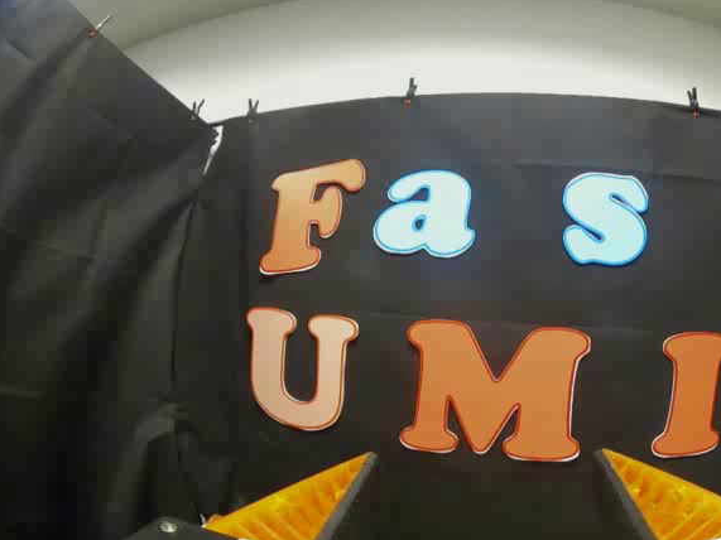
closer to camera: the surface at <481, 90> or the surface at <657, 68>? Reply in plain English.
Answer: Should be the surface at <481, 90>.
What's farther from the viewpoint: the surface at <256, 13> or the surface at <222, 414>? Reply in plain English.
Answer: That's the surface at <256, 13>.
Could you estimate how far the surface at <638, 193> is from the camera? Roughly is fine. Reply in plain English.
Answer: 715 millimeters from the camera.
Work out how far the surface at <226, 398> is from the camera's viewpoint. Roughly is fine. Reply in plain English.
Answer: That's 995 millimeters.
